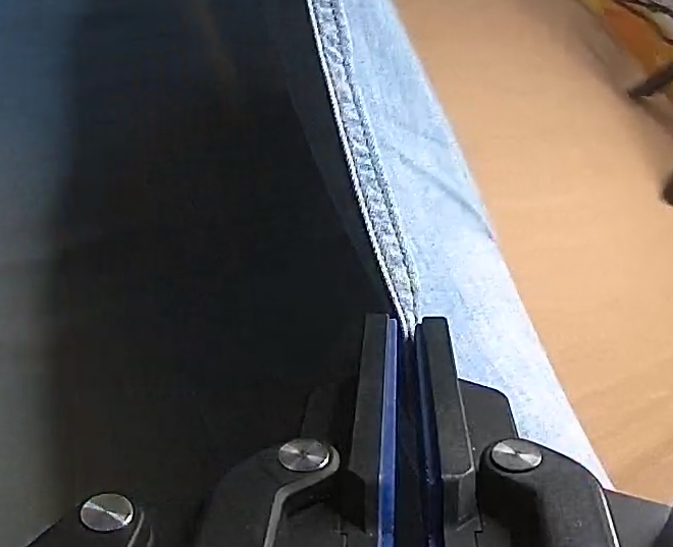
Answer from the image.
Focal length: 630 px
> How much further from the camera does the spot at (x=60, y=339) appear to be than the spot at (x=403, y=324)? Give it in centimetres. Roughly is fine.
9
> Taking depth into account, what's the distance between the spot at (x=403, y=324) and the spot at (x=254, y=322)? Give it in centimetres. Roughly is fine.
12
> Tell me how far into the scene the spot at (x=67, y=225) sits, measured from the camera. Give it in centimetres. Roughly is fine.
23
